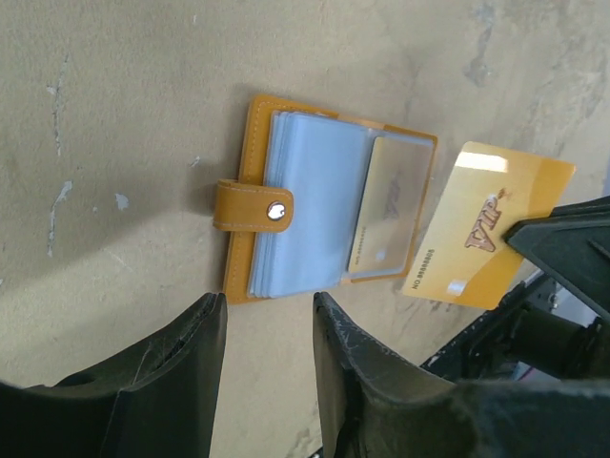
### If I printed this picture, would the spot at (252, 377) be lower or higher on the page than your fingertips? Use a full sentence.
The spot at (252, 377) is lower in the picture.

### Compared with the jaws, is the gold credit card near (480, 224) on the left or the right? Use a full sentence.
In this image, the gold credit card near (480, 224) sits on the gripper's right.

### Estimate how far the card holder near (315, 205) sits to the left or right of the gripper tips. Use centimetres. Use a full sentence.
The side offset from the fingertips to the card holder near (315, 205) works out to 2.1 cm right.

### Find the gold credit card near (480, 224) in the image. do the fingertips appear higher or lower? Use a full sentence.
In the image, the fingertips appear lower than the gold credit card near (480, 224).

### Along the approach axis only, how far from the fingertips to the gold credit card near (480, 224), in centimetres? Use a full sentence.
In the gripper's forward direction, the gap from the tips to the gold credit card near (480, 224) measures 5.4 cm.

